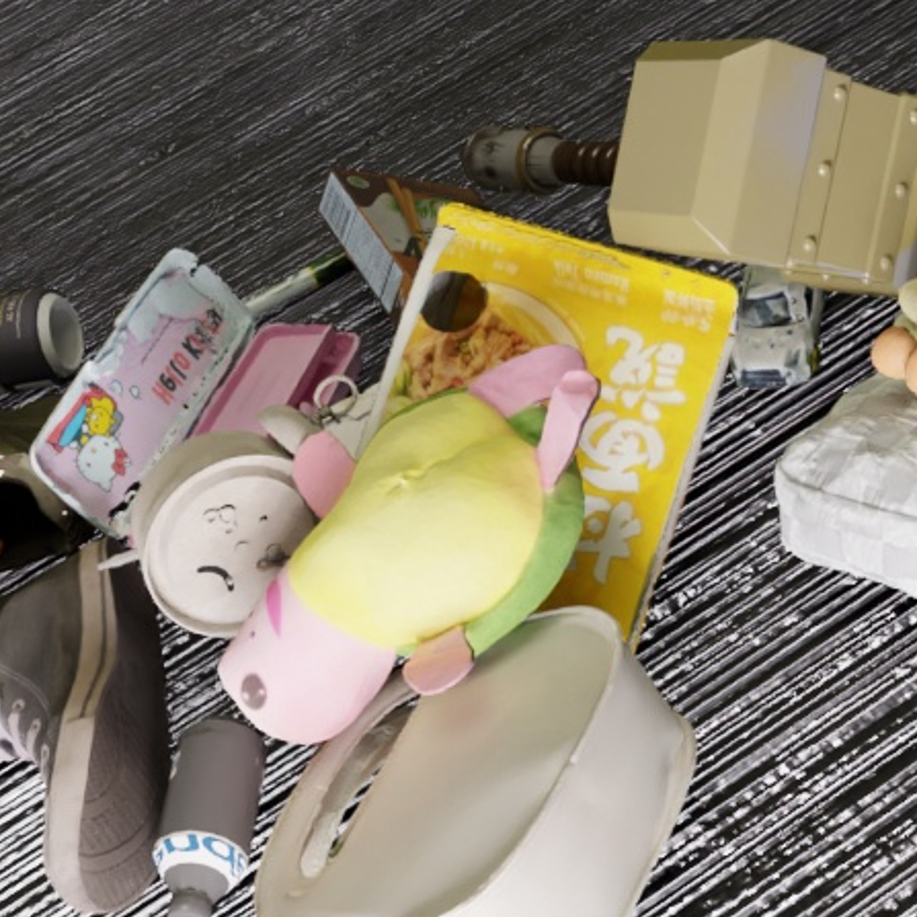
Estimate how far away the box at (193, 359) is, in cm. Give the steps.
Opposite edges: (339, 254), (105, 534)
Real size ≈ 21.5 cm
Apparent size = √((339 - 105)² + (534 - 254)²) = 365 px
Focal length ≈ 1880 px
Depth = focal length × real size / apparent size = 1880 × 21.5 / 365 = 110.7 cm
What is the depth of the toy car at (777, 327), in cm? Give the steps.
Opposite edges: (764, 267), (764, 388)
Real size ≈ 6.8 cm
Apparent size = 388 - 267 = 121 px
Depth = focal length × real size / apparent size = 1880 × 6.8 / 121 = 105.7 cm
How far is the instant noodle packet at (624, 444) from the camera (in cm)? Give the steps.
Opposite edges: (664, 262), (550, 606)
Real size ≈ 18.4 cm
Apparent size = √((664 - 550)² + (606 - 262)²) = 362 px
Depth = focal length × real size / apparent size = 1880 × 18.4 / 362 = 95.6 cm
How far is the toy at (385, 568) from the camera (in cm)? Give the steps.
Opposite edges: (573, 348), (250, 723)
Real size ≈ 23.2 cm
Apparent size = √((573 - 250)² + (723 - 348)²) = 495 px
Depth = focal length × real size / apparent size = 1880 × 23.2 / 495 = 88.1 cm
